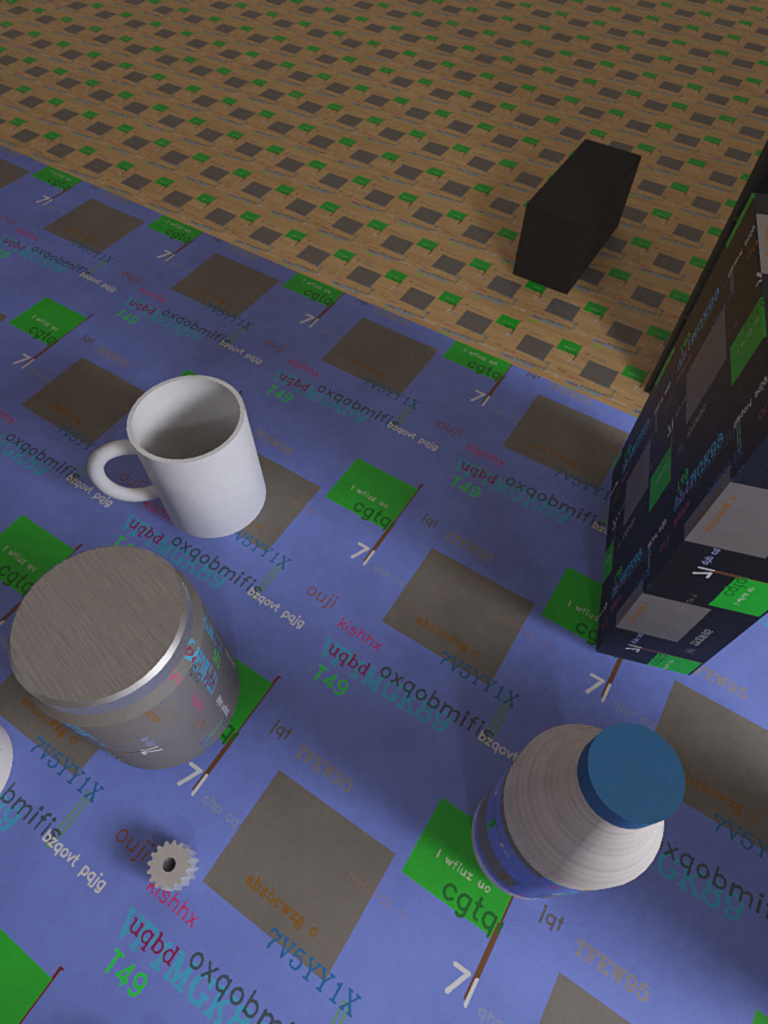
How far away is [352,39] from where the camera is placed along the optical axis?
271.7 cm

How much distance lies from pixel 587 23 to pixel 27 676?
11.657ft

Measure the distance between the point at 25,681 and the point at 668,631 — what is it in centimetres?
33.5

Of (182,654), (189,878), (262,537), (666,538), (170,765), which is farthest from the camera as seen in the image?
(262,537)

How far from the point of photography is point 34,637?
0.955ft

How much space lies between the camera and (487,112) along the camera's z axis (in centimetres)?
237.6

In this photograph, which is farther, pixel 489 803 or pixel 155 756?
pixel 155 756

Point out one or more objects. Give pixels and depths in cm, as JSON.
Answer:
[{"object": "jar", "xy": [125, 656], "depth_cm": 28.6}, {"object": "mug", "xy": [187, 431], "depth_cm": 46.4}]

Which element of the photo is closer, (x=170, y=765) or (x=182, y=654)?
(x=182, y=654)

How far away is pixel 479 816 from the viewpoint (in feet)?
1.086

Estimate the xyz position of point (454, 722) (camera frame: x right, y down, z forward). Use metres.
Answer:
(0.043, 0.130, 0.390)

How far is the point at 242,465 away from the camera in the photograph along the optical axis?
0.421 meters

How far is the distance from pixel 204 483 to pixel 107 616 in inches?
5.11

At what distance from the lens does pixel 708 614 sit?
34.0 cm

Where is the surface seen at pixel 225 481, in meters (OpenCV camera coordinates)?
(-0.104, -0.020, 0.415)

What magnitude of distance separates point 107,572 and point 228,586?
5.31 inches

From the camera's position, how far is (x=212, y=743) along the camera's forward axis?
0.376 m

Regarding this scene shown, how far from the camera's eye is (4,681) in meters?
0.403
